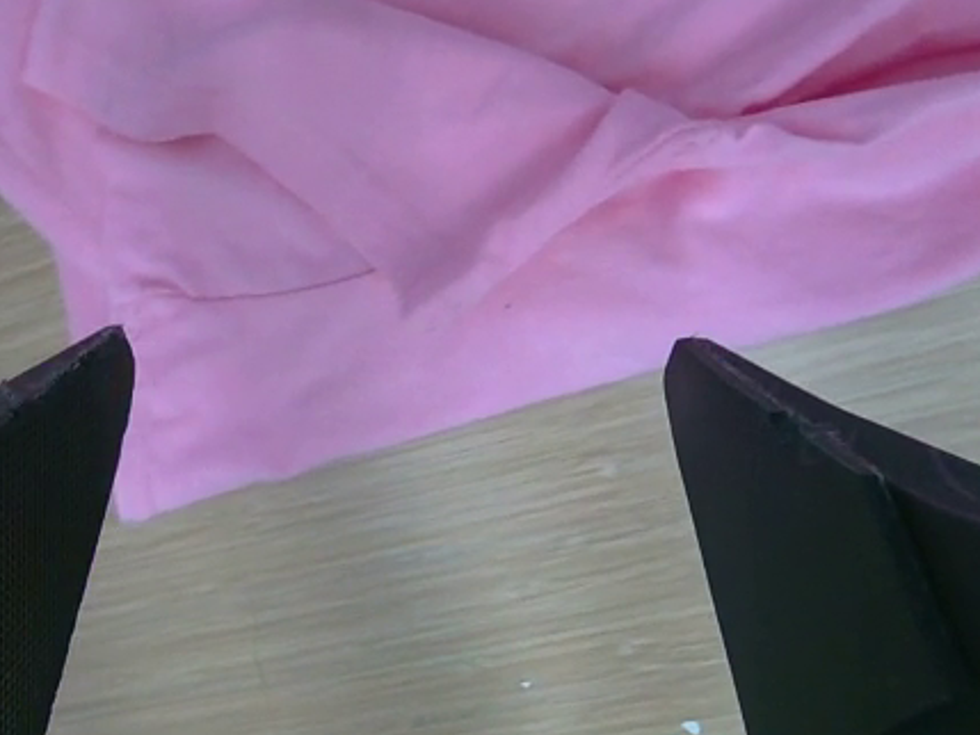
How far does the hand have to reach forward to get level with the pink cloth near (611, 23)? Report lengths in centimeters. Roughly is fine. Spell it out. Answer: Thirteen centimetres.
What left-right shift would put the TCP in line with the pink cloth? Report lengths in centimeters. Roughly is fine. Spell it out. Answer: Right by six centimetres.
